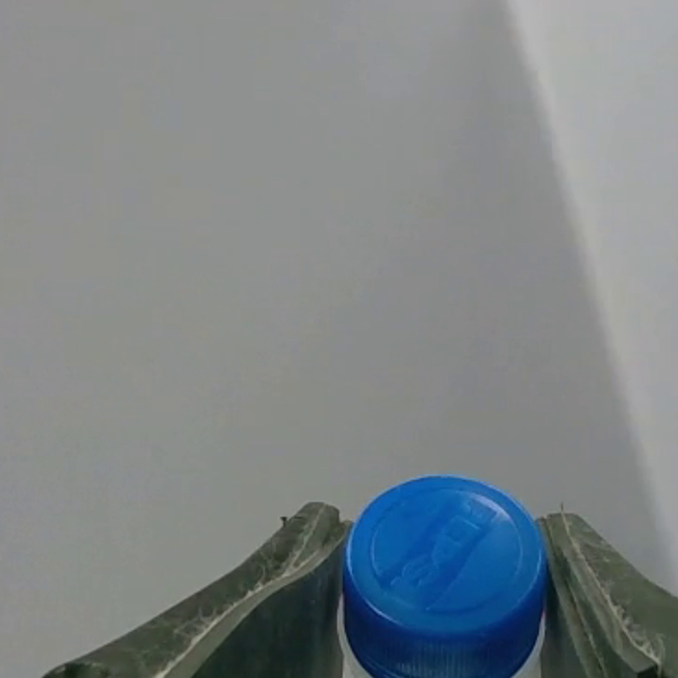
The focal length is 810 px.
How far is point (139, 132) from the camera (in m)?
0.52
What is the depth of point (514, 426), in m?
0.64
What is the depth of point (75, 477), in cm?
50.7
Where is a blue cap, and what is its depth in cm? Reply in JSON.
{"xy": [443, 551], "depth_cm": 11.5}
